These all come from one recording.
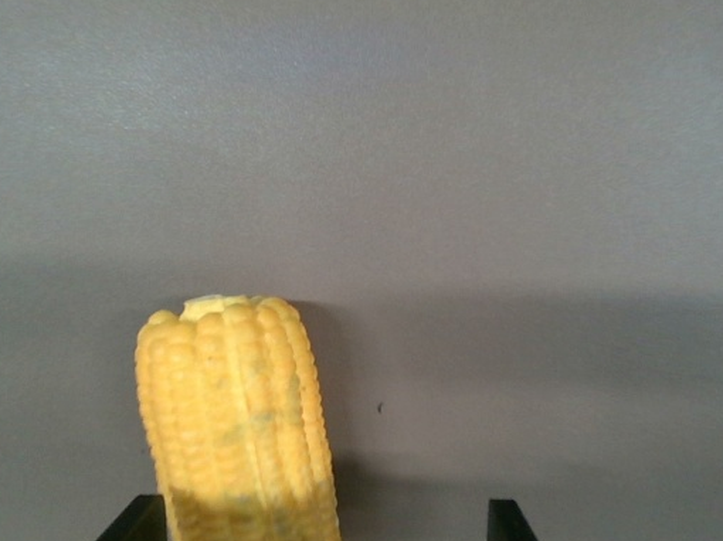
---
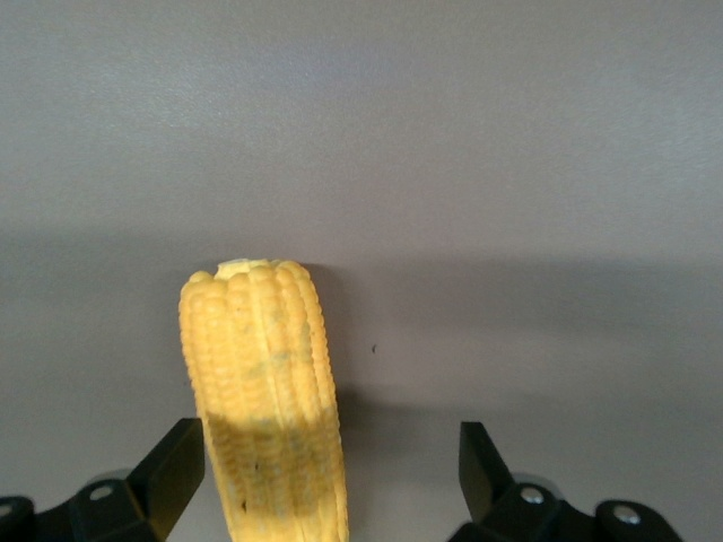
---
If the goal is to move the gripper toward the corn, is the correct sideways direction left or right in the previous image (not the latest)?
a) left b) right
a
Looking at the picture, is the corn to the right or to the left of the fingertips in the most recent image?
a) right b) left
b
